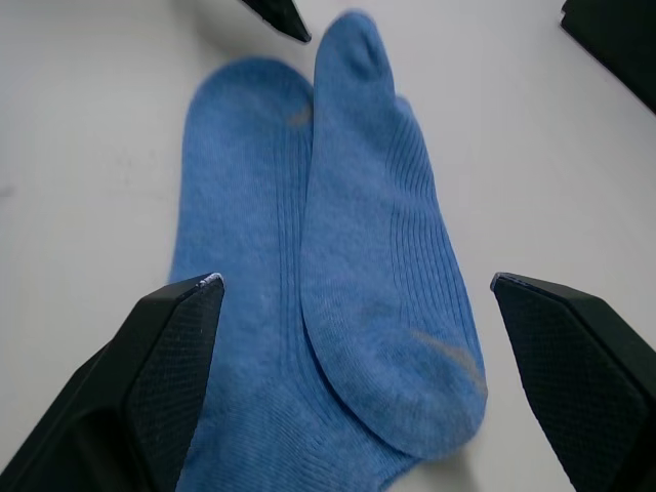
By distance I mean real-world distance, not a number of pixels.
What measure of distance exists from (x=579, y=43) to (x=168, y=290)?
57.4cm

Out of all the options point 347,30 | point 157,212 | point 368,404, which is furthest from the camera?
point 347,30

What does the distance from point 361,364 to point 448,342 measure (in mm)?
35

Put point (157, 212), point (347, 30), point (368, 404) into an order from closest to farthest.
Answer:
1. point (368, 404)
2. point (157, 212)
3. point (347, 30)

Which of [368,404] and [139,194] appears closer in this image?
[368,404]

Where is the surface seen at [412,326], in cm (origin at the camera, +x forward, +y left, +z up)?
(14.8, -3.1, -3.0)

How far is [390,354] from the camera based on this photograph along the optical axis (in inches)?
5.44

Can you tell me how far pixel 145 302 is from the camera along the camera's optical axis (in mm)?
75

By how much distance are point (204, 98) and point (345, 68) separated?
0.237ft

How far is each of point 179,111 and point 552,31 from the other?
47.1 centimetres

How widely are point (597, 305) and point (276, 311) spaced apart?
95 mm

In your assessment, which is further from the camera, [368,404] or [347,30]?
[347,30]

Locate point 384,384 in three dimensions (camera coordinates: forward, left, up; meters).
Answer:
(0.130, -0.018, -0.045)

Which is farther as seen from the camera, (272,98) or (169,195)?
(272,98)

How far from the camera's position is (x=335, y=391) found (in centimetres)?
12.7

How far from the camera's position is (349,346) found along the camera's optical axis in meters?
0.14

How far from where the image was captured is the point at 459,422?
0.421 ft

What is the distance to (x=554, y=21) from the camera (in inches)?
19.25

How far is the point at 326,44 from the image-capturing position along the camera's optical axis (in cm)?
20.0

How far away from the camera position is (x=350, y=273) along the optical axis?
157mm

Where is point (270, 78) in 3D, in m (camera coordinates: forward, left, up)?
(0.214, 0.031, 0.090)

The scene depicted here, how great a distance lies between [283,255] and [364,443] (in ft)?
0.23

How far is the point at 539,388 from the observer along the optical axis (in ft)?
0.27
